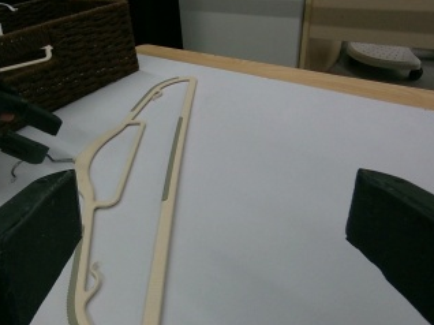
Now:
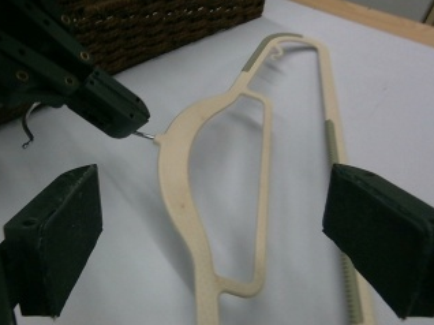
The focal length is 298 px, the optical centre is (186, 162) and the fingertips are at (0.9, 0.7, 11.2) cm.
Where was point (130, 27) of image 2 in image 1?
[38, 88]
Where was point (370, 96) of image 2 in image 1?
[200, 104]
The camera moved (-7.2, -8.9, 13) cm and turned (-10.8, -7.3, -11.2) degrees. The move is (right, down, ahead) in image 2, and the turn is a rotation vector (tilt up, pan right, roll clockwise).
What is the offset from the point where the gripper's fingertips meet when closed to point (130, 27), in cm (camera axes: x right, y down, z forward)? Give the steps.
In image 1: (38, 88)
Lens distortion: small
Corrected for the turn = (38, 88) rotated by (10.8, 7.3, 11.2) degrees = (96, 5)
Parallax in x = 96 - 130 = -34 px
Pixels from centre = 96 - 186 = -90 px
Depth = (focal length * move right - pixels from centre * move ahead) / parallax = (298 * (-7.2) - (-90) * 13) / (-34) = (-2145.6 - (-1170)) / (-34) = -975.6 / (-34) = 28.7 cm
Right of the camera = (x - centre x) * depth / focal length = (130 - 186) * 28.7 / 298 = -5.4 cm
Down from the camera = (y - centre y) * depth / focal length = (27 - 162) * 28.7 / 298 = -13.0 cm
From the fingertips = (right, down, depth) - fingertips = (-5.4, -13.0, 28.7) - (0.9, 0.7, 11.2) = (-6.3, -13.7, 17.5) cm
Between the fingers? no
